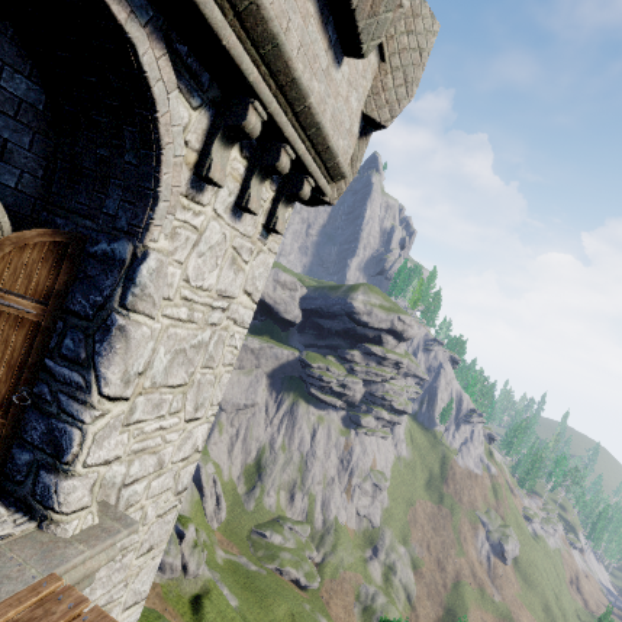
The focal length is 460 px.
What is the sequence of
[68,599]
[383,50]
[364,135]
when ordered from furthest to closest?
[364,135], [383,50], [68,599]

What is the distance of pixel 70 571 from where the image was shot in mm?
4165

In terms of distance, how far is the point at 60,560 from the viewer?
3774 millimetres

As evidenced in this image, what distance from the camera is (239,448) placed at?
76.4m

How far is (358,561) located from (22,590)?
82.9m

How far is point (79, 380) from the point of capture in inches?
159

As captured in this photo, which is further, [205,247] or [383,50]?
[383,50]

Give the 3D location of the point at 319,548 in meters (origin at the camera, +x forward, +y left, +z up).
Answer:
(73.73, -0.84, -37.23)

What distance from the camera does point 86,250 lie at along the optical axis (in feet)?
13.6

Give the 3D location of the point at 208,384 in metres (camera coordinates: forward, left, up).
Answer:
(6.47, 1.50, -1.05)

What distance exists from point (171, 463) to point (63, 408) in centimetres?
253

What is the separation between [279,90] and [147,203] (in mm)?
1796

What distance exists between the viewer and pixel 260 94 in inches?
168

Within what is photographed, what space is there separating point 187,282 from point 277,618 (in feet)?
203

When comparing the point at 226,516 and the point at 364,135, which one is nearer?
the point at 364,135

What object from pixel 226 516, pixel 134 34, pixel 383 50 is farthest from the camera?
pixel 226 516

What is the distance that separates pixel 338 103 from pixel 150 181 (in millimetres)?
3092

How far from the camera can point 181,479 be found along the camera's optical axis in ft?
22.3

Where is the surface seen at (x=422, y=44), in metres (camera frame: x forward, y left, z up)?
(7.19, -1.63, 4.04)

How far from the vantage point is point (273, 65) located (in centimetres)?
425

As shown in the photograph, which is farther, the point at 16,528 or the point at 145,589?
the point at 145,589

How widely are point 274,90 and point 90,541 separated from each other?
469cm

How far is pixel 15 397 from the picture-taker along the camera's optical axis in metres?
4.10
